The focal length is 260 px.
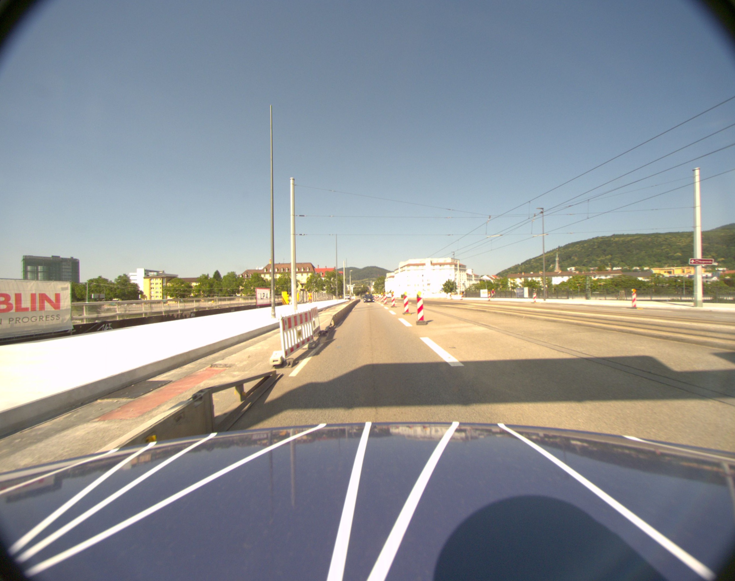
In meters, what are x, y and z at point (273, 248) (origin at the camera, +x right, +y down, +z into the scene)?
(-5.37, -2.51, 14.46)

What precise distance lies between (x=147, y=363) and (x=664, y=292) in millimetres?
37125

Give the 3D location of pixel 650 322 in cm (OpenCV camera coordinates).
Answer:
(1048, 109, 962)

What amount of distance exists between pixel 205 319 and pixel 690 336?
64.1 feet

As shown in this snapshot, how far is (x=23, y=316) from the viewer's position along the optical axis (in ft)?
25.9

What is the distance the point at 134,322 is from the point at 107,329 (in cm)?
132

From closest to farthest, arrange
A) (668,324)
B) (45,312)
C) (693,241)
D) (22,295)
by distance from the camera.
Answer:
(22,295) < (45,312) < (668,324) < (693,241)

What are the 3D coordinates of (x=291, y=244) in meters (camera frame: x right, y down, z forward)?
(-5.52, -3.46, 18.48)

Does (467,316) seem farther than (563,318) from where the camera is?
Yes

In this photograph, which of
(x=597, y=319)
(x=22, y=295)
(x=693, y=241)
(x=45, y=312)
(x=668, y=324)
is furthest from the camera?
(x=693, y=241)

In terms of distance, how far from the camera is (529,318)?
39.1 feet

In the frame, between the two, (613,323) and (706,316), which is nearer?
(613,323)

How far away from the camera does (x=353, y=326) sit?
12.4 m

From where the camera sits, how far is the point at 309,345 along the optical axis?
7342 millimetres

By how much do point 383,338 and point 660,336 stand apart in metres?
7.74

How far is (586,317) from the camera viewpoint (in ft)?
38.0

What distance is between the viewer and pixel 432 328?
36.0ft

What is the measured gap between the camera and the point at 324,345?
323 inches

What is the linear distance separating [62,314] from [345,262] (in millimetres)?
55974

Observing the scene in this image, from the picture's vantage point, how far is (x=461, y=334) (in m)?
9.24

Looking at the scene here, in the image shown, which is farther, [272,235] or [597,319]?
[272,235]

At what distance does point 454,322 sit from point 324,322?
6.96m

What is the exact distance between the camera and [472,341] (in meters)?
7.96
